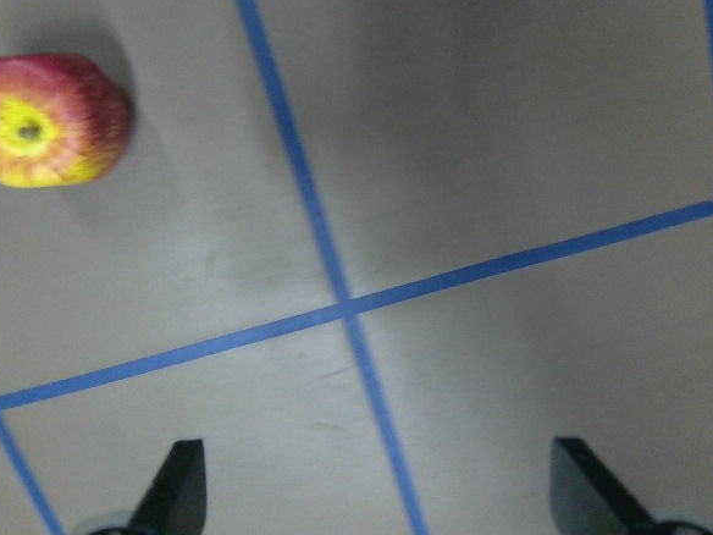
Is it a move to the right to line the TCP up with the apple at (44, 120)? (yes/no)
No.
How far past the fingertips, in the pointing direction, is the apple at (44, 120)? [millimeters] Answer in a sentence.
The approach depth from the fingertips to the apple at (44, 120) is about 103 mm.
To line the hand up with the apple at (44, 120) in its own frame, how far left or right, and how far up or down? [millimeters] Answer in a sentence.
Aligning the claw with the apple at (44, 120) in the gripper's own frame takes 143 mm left and 103 mm up.
